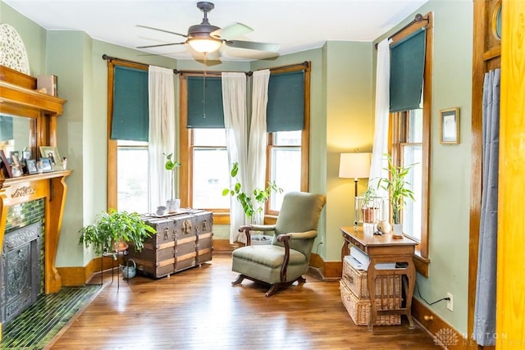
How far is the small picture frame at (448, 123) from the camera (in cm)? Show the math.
Opposite edges: (449, 108), (449, 144)
Actual size ~ 27.5 cm
Size in pixels = 144 - 108 = 36 px
Focal length ~ 380 px
Distance from the camera = focal length * actual size / size in pixels = 380 * 27.5 / 36 = 290.3 cm
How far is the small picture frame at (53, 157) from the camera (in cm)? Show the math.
Opposite edges: (46, 146), (56, 170)
Actual size ~ 27.4 cm
Size in pixels = sqrt((56 - 46)**2 + (170 - 146)**2) = 26 px
Distance from the camera = focal length * actual size / size in pixels = 380 * 27.4 / 26 = 400.5 cm
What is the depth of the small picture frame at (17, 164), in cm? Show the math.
Opposite edges: (13, 151), (18, 177)
Actual size ~ 22.6 cm
Size in pixels = sqrt((18 - 13)**2 + (177 - 151)**2) = 26 px
Distance from the camera = focal length * actual size / size in pixels = 380 * 22.6 / 26 = 330.3 cm
